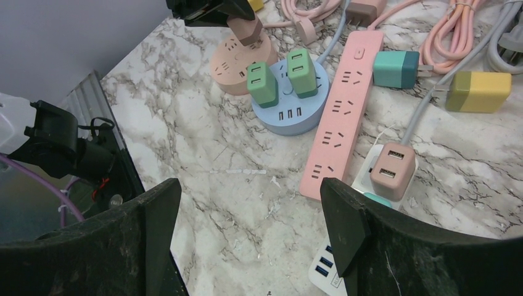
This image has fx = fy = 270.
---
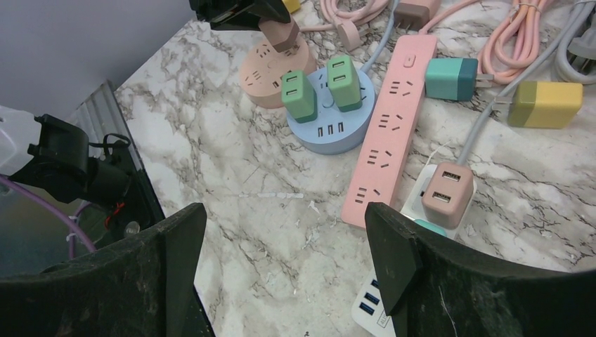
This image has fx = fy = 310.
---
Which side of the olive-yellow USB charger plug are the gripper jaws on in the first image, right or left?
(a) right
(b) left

b

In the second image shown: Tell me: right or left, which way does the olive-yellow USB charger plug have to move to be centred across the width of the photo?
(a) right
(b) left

b

